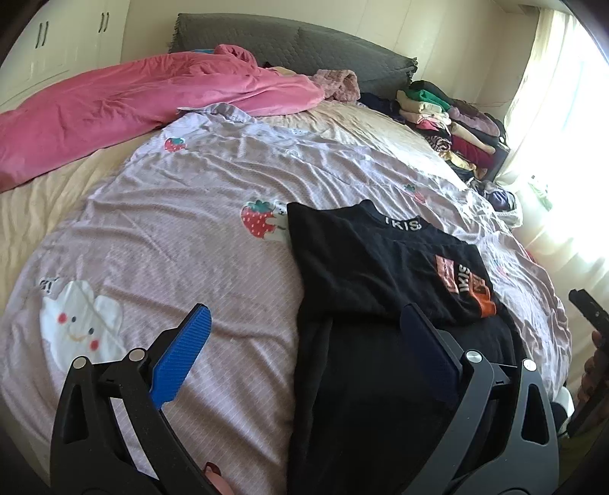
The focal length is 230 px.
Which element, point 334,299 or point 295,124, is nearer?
point 334,299

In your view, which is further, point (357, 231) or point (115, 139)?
point (115, 139)

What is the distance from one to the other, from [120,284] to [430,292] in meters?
0.377

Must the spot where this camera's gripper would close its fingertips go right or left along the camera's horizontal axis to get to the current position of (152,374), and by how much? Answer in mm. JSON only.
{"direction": "left", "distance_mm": 49}

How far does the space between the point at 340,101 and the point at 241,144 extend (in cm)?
132.2

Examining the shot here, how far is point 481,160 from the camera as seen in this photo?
145.4 centimetres

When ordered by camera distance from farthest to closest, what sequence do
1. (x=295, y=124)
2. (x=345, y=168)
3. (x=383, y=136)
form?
(x=383, y=136) > (x=295, y=124) > (x=345, y=168)

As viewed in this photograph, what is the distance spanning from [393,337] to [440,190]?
55.9 centimetres

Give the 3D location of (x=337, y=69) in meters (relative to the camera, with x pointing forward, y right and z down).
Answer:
(1.544, 0.279, -1.430)

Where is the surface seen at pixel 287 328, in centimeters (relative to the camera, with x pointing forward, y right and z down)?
(21.4, -1.6, 8.2)

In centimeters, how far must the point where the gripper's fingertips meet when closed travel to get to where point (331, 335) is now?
10.7

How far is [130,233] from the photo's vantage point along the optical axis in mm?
239

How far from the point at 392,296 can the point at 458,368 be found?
19.6cm

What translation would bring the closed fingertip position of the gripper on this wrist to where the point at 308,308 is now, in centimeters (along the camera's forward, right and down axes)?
(10.0, 0.5, 3.2)

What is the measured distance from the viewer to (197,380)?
5.90 inches

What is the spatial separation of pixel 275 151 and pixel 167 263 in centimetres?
32.2

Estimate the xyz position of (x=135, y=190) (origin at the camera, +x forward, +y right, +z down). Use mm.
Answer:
(291, -263, -81)

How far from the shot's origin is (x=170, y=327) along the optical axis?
183mm

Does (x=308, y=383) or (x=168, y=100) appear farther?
(x=168, y=100)

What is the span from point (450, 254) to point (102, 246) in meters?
0.547

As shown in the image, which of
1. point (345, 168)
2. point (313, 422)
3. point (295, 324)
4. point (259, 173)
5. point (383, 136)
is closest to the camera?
point (313, 422)

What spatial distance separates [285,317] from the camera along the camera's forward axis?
0.224 m

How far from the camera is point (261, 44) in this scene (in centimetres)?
138.2

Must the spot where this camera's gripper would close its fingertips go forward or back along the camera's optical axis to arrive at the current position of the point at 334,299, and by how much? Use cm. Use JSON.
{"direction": "forward", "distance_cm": 9.7}

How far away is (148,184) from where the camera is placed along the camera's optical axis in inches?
12.49

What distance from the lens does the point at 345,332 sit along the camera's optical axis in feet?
0.729

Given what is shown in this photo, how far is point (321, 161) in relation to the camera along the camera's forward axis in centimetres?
47.7
